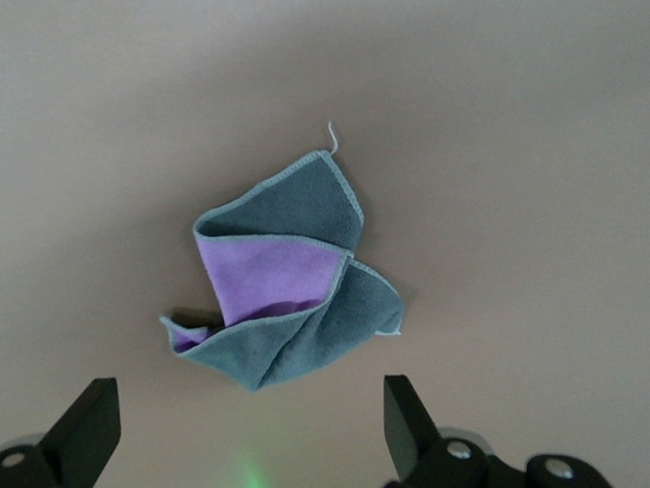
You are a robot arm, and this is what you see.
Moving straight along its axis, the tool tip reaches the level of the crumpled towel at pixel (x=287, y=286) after 7.7 inches.
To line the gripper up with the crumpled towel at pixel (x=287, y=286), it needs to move 0.6 inches to the right.
